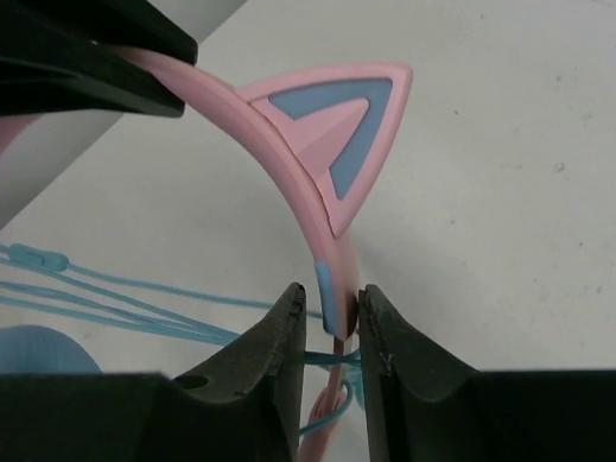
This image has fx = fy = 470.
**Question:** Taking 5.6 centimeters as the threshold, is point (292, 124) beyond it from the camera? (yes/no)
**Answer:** Yes

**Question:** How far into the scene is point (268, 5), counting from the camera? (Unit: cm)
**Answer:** Roughly 57.9 centimeters from the viewpoint.

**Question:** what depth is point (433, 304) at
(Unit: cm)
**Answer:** Its depth is about 31.4 centimeters.

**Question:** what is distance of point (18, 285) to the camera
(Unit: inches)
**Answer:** The depth is 21.2 inches.

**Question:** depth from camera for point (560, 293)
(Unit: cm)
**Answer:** About 27.9 centimeters from the camera.

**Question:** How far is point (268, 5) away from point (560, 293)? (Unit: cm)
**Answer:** Around 48.5 centimeters.

